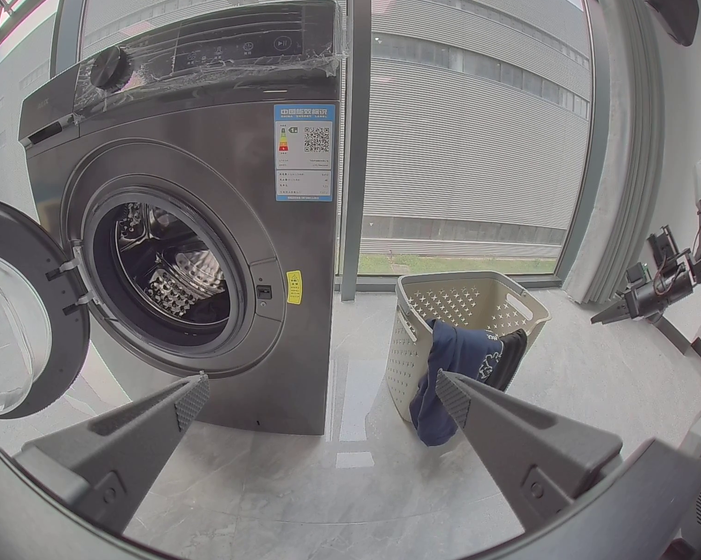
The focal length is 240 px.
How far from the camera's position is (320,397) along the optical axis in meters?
0.47

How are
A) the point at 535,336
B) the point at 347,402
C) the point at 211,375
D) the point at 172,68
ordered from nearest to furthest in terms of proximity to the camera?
the point at 172,68 < the point at 211,375 < the point at 535,336 < the point at 347,402

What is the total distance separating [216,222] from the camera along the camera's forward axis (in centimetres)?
27.8

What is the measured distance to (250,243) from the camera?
0.30 m

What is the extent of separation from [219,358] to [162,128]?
1.296 ft

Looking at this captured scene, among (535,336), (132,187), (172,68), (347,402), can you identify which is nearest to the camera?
(172,68)

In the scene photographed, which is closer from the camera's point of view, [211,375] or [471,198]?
[211,375]

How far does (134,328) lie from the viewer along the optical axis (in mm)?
365

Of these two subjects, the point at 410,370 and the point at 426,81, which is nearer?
the point at 410,370

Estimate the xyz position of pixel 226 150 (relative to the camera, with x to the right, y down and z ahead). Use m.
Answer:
(-0.139, -0.147, 0.227)

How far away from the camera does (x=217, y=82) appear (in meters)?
0.18

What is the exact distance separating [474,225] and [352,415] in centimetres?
107.5

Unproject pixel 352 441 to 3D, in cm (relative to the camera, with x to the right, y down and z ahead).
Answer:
(1.4, 43.0, 58.3)

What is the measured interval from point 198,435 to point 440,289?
2.606 ft

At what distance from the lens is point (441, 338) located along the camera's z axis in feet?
1.43

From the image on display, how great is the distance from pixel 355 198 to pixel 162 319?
0.76 m

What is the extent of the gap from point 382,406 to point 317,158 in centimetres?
69.1

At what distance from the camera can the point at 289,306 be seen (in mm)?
343

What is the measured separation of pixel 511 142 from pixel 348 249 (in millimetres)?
988

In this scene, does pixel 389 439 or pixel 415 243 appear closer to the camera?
pixel 389 439

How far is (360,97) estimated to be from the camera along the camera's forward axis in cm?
70.6

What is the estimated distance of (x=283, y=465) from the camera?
0.50m

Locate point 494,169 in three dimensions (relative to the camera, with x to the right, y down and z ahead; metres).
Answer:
(0.735, -0.529, 1.042)
